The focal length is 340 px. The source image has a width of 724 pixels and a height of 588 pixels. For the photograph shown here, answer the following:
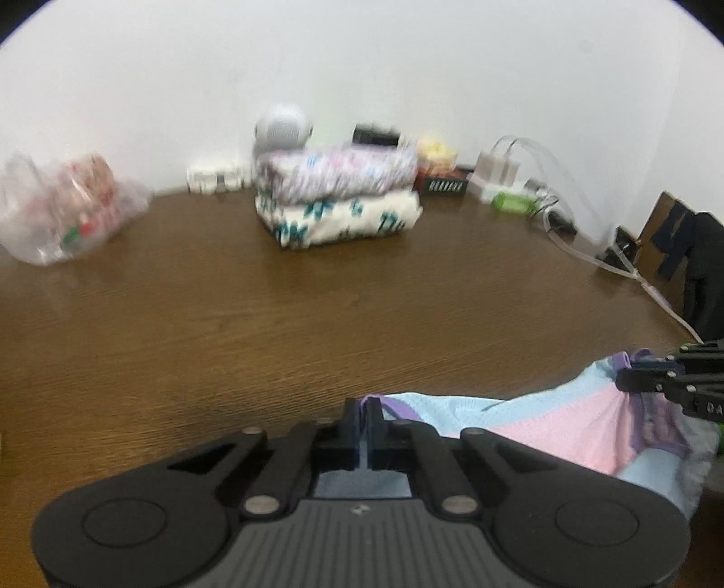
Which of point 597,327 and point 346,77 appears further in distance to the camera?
point 346,77

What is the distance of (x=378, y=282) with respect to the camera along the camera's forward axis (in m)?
0.319

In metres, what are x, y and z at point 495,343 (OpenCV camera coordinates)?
(0.115, 0.015, 0.276)

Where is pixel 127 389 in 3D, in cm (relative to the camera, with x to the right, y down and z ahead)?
(-16.3, 4.4, 18.9)

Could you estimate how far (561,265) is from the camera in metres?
0.425

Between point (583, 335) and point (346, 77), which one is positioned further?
point (346, 77)

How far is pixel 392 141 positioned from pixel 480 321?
34.5 centimetres

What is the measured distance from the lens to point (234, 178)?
1.487 feet

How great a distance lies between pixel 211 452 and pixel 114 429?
0.150 m

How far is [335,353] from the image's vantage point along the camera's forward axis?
24.3cm

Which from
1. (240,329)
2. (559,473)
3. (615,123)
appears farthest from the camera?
(615,123)

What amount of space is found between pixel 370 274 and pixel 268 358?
141 millimetres

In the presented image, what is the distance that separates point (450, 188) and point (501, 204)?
10.2 cm

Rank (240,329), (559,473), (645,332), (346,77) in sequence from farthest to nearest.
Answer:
(346,77), (645,332), (240,329), (559,473)

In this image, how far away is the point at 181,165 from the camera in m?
0.434

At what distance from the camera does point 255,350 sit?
0.235m

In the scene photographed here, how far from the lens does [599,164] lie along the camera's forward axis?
2.425ft

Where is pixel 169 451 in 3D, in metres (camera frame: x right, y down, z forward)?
(-0.115, 0.074, 0.165)

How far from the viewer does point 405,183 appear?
1.162 feet

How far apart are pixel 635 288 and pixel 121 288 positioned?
72.1cm

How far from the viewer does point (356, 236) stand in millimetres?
364

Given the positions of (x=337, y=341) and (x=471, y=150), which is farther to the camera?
(x=471, y=150)

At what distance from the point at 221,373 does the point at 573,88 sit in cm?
93.1
